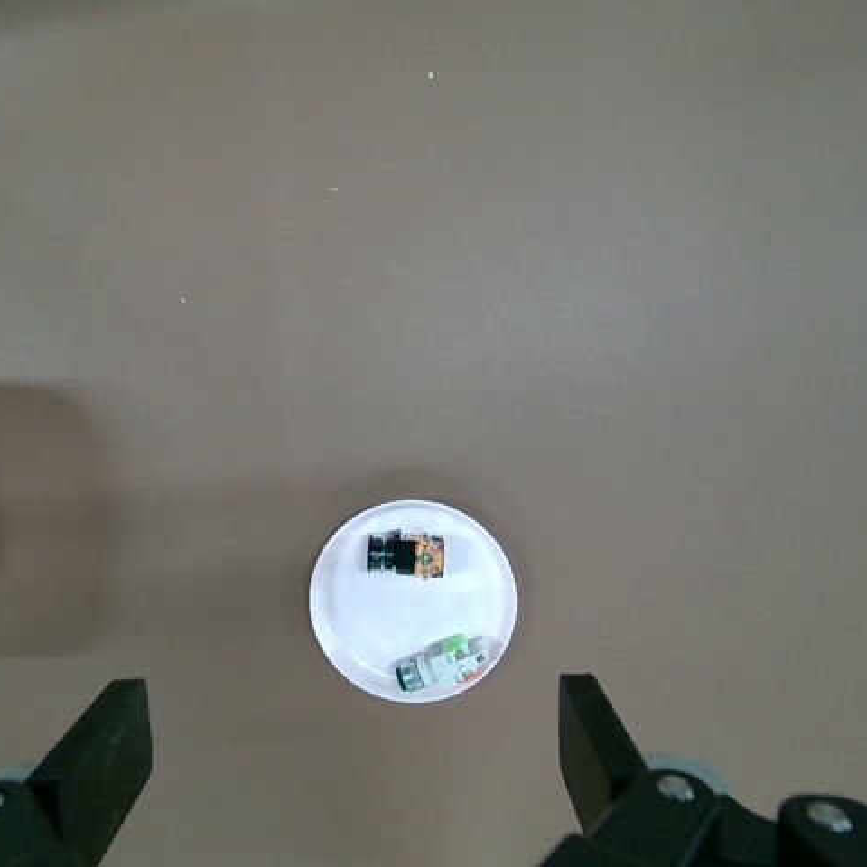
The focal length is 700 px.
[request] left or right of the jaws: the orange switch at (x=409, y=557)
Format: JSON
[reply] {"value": "right"}
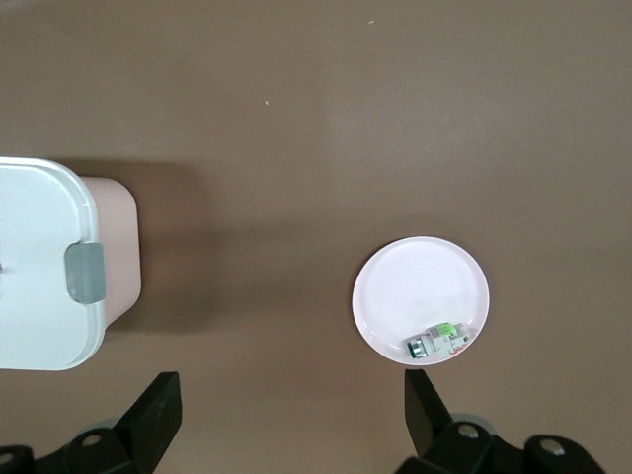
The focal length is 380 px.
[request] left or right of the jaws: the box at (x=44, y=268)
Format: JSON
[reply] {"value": "left"}
